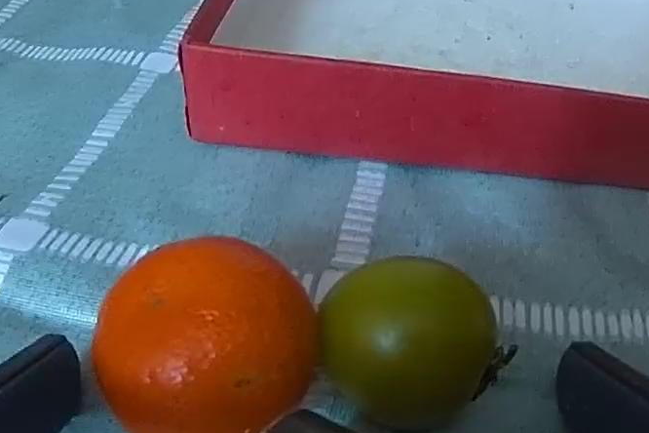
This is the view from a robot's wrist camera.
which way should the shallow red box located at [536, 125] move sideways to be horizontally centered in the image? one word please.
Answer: left
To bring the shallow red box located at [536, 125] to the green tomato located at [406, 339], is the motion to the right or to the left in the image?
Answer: left
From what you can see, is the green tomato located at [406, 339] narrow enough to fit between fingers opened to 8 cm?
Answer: yes
